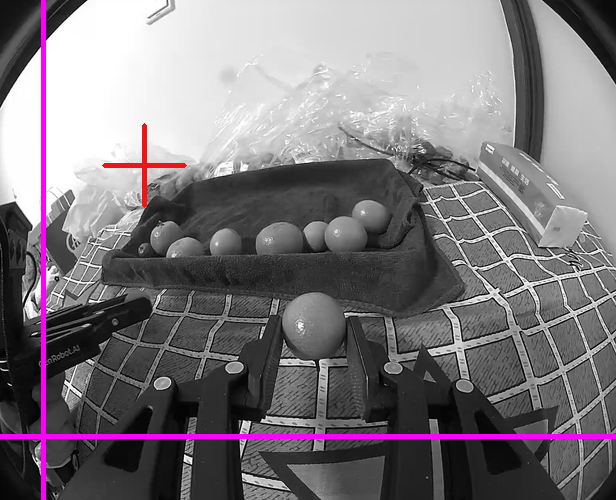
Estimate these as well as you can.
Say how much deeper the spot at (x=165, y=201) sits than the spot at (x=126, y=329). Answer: 5.3 inches
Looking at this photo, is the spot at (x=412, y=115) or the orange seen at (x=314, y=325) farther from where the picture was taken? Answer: the spot at (x=412, y=115)
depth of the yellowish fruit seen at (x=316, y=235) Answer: 8.2 inches
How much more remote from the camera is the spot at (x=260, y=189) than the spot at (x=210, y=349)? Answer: 7.6 inches
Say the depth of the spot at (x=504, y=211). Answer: 7.9 inches
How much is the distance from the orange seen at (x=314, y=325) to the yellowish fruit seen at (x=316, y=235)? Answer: 4.6 inches
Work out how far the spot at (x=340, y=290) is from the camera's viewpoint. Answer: 6.5 inches
